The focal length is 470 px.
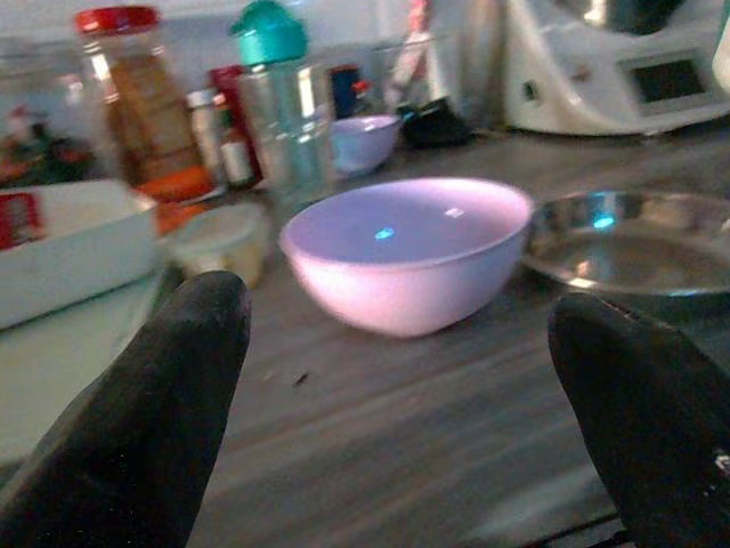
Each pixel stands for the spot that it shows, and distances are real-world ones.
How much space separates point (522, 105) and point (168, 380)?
74.2 centimetres

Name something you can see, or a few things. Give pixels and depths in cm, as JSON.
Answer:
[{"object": "lilac bowl", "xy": [404, 250], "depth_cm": 31.9}]

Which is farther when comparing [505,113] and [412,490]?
[505,113]

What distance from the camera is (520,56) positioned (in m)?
0.66

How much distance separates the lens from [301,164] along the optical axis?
0.45m

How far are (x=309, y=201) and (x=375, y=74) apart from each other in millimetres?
401

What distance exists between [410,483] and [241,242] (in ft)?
0.73

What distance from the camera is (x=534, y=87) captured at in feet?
2.16

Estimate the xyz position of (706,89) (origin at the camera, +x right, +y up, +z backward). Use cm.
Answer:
(43.0, 23.7, -59.2)

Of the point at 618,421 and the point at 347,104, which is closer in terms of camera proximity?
the point at 618,421

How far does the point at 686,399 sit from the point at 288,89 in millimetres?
441

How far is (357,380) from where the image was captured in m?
0.25

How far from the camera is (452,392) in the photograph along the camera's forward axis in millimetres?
229

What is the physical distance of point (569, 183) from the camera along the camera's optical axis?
489 mm

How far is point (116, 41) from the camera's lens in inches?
23.55

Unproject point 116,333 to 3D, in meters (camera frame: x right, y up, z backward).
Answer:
(-0.156, -0.036, -0.287)

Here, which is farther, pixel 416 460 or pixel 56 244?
pixel 56 244

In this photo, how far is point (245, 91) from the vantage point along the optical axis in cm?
45.3
